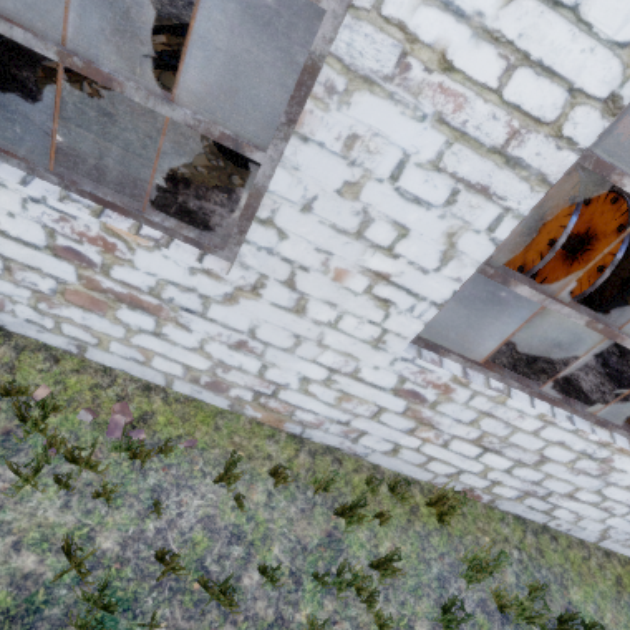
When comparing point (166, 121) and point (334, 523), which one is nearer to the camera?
point (334, 523)

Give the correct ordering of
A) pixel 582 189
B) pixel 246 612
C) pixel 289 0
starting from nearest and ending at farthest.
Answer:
pixel 246 612 < pixel 582 189 < pixel 289 0

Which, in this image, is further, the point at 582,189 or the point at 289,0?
the point at 289,0

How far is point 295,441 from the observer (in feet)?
18.7

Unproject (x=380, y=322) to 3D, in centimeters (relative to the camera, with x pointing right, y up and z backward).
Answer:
(56, -7, -438)

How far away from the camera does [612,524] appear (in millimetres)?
6111

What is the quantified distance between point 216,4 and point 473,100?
9709mm

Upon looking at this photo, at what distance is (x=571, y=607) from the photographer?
5771 mm

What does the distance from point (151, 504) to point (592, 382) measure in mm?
6780

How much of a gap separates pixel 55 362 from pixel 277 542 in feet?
8.83

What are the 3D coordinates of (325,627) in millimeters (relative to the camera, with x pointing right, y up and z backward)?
(111, -2766, -4635)

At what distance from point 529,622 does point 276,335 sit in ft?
13.4

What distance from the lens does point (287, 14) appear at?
11925 mm

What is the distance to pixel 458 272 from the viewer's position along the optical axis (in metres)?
3.89

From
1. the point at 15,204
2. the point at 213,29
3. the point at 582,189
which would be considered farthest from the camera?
the point at 213,29

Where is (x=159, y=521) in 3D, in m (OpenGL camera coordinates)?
(-1.32, -1.79, -4.67)

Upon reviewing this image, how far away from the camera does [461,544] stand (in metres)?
5.72

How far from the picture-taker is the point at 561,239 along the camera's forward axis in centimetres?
705

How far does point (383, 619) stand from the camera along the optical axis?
4.72 metres

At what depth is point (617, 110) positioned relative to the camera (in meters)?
2.92

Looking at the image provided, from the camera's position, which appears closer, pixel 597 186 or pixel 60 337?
pixel 60 337

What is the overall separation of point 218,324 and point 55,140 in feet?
11.1

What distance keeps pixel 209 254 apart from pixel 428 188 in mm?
1857
